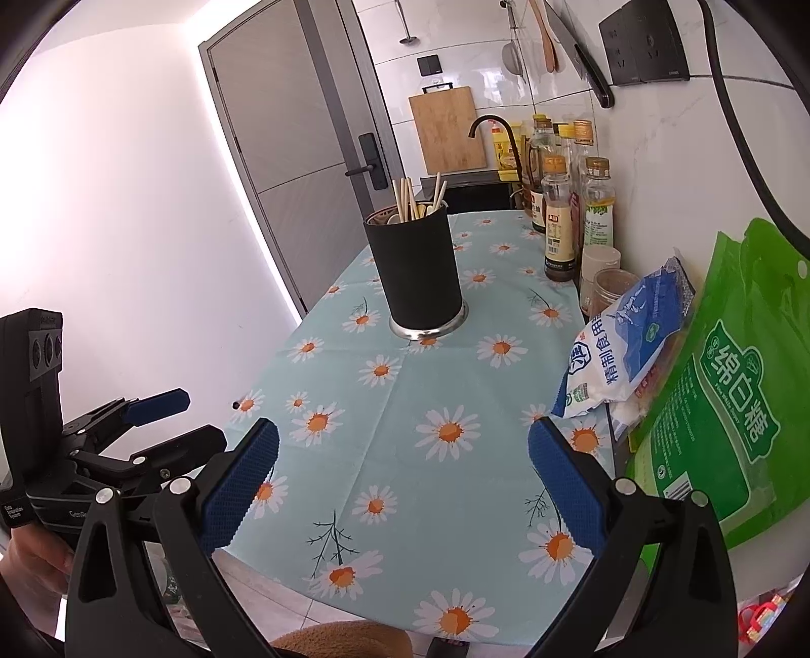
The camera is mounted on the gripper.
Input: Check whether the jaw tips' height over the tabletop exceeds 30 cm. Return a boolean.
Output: false
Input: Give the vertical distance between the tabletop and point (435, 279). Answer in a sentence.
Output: It's 7.8 cm up.
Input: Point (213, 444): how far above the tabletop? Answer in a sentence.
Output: It's 16.6 cm up.
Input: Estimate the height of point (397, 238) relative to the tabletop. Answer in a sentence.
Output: Its height is 14.5 cm.
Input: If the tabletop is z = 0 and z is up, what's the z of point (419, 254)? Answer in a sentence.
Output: It's 11.9 cm up.
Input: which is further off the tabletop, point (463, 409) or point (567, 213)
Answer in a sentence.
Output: Point (567, 213) is higher.
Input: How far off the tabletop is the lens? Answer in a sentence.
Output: It's 26.4 cm up.
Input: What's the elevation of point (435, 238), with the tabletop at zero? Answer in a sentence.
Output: Its height is 13.2 cm.
